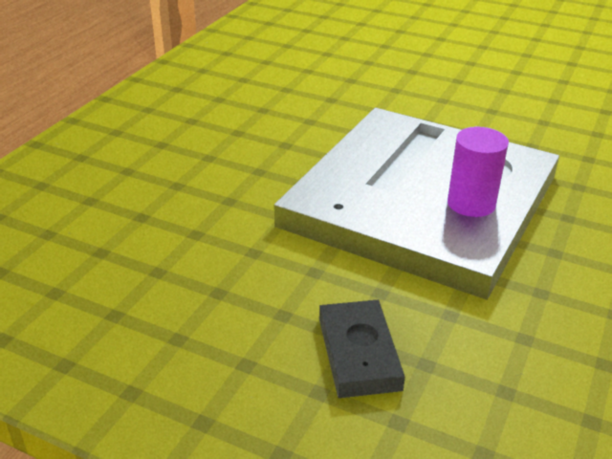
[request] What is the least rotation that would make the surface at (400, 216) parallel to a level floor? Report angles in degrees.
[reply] 0 deg
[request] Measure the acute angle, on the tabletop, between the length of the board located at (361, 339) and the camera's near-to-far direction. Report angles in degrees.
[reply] 9 deg
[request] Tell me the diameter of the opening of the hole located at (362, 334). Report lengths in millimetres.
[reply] 22 mm
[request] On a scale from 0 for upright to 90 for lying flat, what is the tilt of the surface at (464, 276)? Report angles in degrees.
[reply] 0 deg
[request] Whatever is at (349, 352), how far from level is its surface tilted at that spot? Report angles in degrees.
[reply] 0 deg
